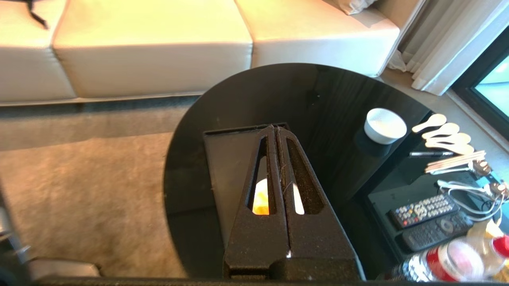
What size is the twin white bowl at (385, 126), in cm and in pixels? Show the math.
Real span ~ 12.5 cm
Opposite edges: (366, 120), (405, 133)
Span in pixels = sqrt((405 - 366)**2 + (133 - 120)**2) = 41 px
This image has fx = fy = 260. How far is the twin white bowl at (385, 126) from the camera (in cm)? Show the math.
Distance = focal length * real span / span in pixels = 260 * 12.5 / 41 = 79.3 cm
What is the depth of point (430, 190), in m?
0.70
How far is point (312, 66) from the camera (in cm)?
99.6
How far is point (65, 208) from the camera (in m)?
0.96
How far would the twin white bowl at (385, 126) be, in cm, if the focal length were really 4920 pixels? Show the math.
Distance = focal length * real span / span in pixels = 4920 * 12.5 / 41 = 1500.0 cm
